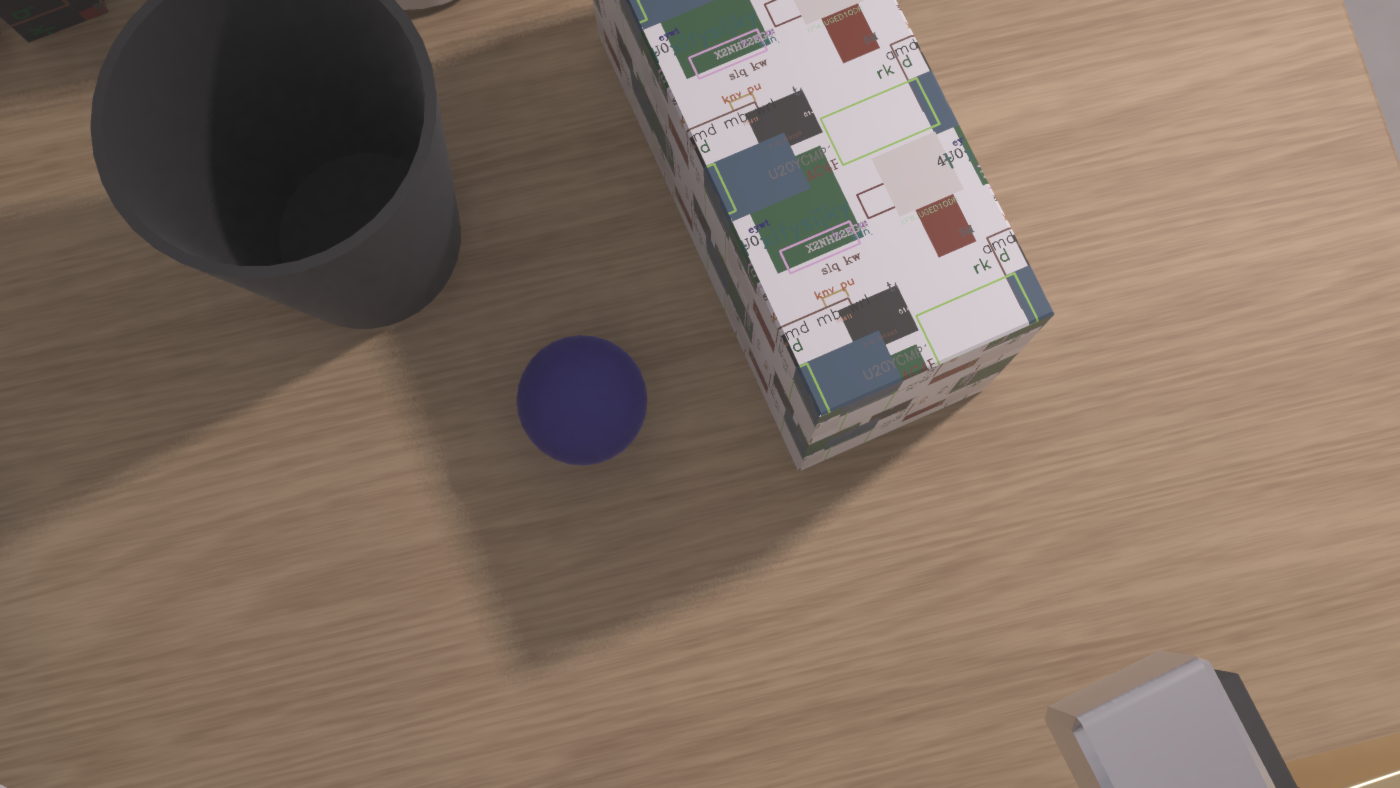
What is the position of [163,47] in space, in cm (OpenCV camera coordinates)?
(-14.2, -9.2, 37.7)

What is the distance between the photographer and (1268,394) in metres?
0.451

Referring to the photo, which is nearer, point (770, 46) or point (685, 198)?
point (770, 46)

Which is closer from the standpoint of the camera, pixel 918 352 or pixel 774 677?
pixel 918 352

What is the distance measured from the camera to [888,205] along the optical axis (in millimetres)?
361

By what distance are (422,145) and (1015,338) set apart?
15.9 cm

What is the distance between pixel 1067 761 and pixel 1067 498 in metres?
0.125

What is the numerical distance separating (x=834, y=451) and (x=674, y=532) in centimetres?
5.6

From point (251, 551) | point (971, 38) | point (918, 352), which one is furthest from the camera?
point (971, 38)

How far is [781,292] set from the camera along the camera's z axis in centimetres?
35.7

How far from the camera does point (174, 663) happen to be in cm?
44.0

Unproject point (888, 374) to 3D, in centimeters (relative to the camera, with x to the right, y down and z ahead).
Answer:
(4.7, -0.5, 35.3)

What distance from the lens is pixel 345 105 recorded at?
1.435ft

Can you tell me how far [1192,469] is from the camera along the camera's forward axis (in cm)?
44.7

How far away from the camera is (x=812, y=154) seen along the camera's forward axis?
36.4 centimetres

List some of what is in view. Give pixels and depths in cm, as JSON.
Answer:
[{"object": "cup", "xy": [283, 151], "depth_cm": 44.7}]

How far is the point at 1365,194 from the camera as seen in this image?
1.519 ft

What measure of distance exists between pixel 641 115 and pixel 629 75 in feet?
0.058
